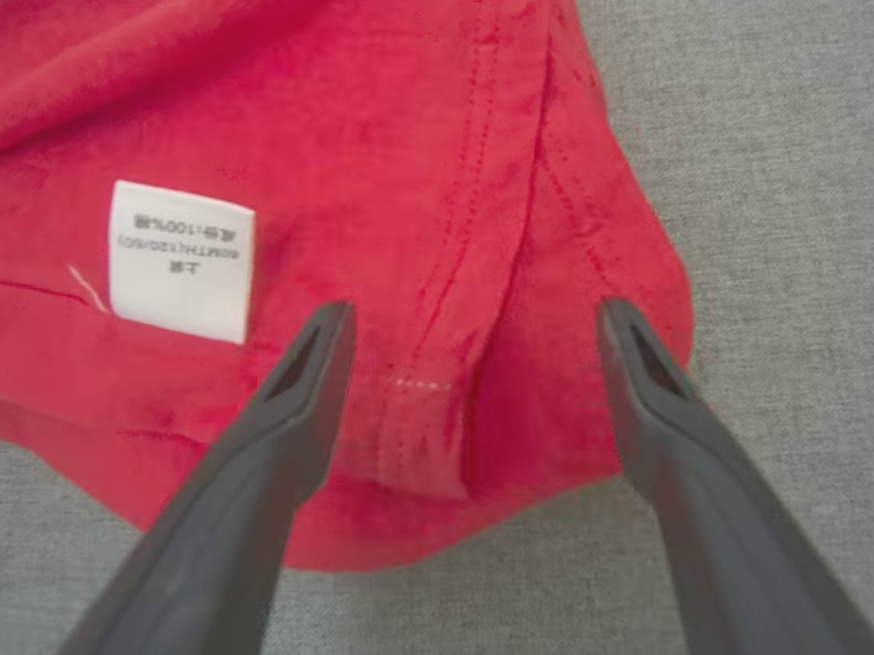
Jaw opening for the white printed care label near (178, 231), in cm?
3.2 cm.
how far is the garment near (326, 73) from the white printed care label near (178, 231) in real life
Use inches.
2.2 in.
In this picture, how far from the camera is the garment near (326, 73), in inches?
6.1 in.
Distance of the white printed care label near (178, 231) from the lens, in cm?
13.1 cm.
